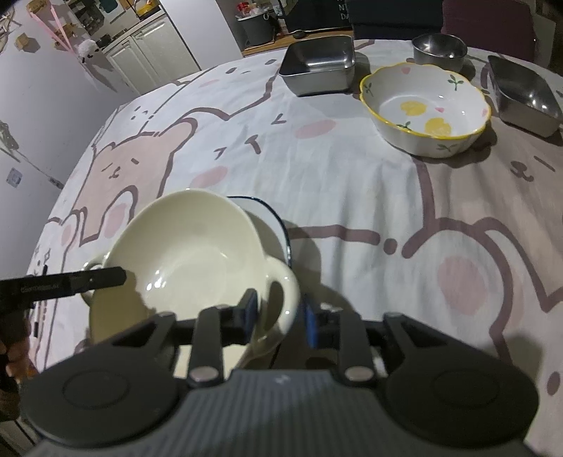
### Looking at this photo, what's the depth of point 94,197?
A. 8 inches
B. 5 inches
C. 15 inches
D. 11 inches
C

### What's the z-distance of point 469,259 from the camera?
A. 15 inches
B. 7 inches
B

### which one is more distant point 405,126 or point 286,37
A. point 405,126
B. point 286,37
B

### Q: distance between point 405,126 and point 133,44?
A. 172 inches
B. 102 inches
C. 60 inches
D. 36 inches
B

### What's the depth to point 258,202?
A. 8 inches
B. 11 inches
A

